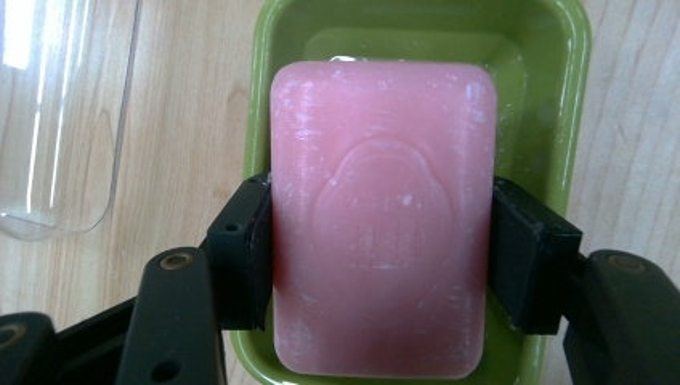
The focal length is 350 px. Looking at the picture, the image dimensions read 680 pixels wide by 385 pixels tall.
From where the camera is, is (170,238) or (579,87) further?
(170,238)

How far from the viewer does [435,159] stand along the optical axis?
6.6 cm

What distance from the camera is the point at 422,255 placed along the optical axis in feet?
0.225

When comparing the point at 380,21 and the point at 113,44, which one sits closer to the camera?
the point at 380,21

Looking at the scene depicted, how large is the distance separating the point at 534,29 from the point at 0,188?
225 millimetres

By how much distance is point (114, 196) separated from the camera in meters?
0.152

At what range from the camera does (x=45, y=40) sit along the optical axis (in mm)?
151

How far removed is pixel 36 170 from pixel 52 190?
12 mm

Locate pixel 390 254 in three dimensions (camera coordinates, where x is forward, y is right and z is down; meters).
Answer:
(0.068, 0.010, 0.012)

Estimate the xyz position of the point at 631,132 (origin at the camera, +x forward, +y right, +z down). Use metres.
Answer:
(0.118, 0.099, -0.021)

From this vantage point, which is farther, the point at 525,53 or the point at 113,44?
the point at 113,44

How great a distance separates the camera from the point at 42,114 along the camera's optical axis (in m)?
0.154

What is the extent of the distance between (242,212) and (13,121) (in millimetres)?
157

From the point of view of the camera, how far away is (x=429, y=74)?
0.215 feet

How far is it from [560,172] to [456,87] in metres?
0.046

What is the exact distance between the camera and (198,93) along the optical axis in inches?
5.59

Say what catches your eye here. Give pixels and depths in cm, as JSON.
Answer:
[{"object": "pink soap bar", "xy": [380, 217], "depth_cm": 6.7}, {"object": "green dish", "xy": [554, 97], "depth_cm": 9.2}]

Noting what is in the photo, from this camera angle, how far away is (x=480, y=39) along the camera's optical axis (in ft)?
0.346
